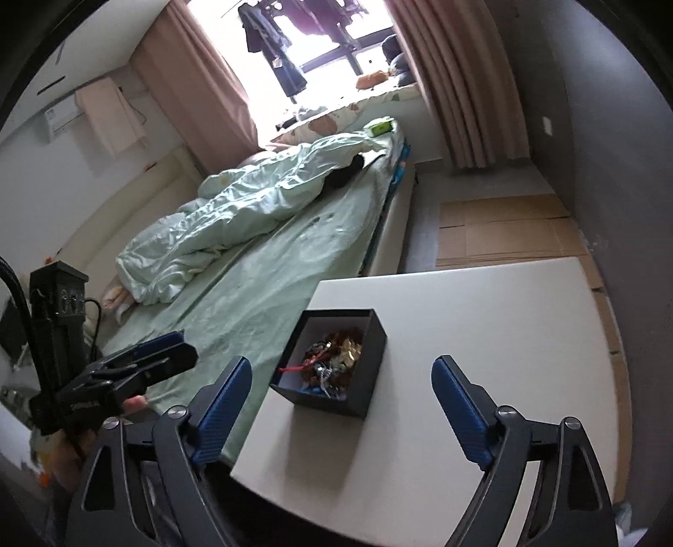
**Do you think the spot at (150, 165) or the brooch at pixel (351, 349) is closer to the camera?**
brooch at pixel (351, 349)

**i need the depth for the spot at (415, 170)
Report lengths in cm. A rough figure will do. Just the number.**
157

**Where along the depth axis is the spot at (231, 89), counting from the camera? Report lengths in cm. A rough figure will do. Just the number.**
132

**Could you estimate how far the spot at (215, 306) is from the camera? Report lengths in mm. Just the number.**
580

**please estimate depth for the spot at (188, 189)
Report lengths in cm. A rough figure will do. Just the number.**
202

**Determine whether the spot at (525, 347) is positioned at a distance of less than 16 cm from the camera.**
no

